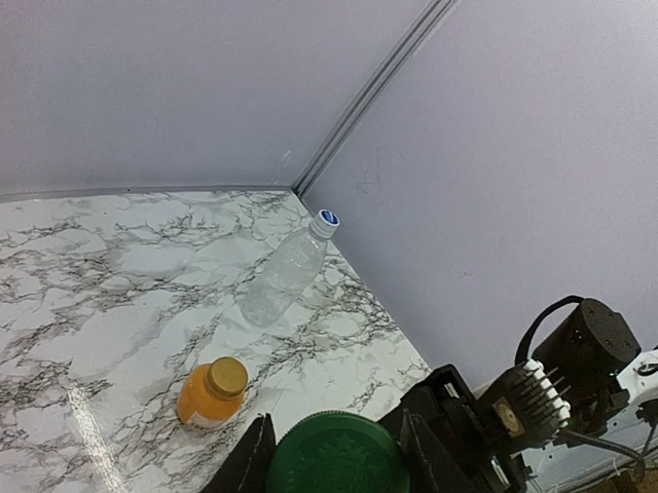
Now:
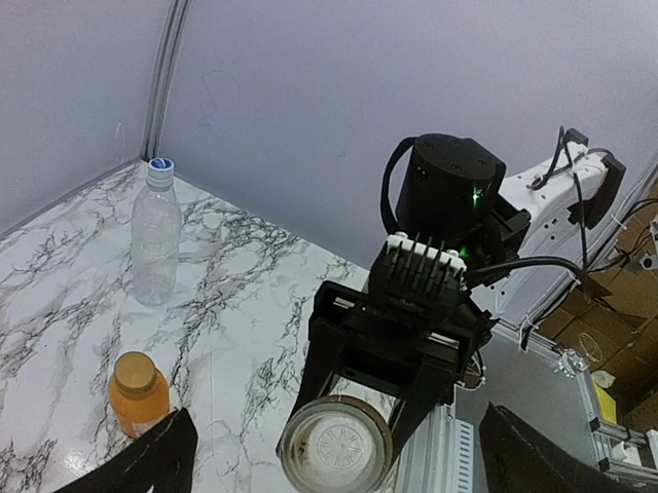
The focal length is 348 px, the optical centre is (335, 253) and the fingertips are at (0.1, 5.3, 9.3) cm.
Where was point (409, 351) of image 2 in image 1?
[470, 463]
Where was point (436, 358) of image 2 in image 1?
[487, 484]
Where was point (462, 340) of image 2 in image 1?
[512, 483]
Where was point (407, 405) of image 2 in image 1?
out of view
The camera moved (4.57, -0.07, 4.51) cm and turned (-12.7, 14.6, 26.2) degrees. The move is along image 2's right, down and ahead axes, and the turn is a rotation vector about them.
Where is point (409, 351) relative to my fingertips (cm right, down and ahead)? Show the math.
Same point in image 1: (470, 463)
Lens distortion: too large to triangulate
Depth by eye ≈ 18.2 cm
Right of the camera ≈ 4.1 cm
Down from the camera ≈ 5.4 cm
From the fingertips = (right, down, depth) - fingertips = (4.1, 5.4, 18.2) - (0.1, 5.3, 9.3) = (4.0, 0.1, 8.9) cm
Between the fingers? no
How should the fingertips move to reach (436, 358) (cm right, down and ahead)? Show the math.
Same point in image 1: (487, 484)
Lens distortion: too large to triangulate
Depth by eye ≈ 17.7 cm
Right of the camera ≈ 5.5 cm
Down from the camera ≈ 5.7 cm
From the fingertips = (right, down, depth) - fingertips = (5.5, 5.7, 17.7) - (0.1, 5.3, 9.3) = (5.4, 0.4, 8.4) cm
Between the fingers? no
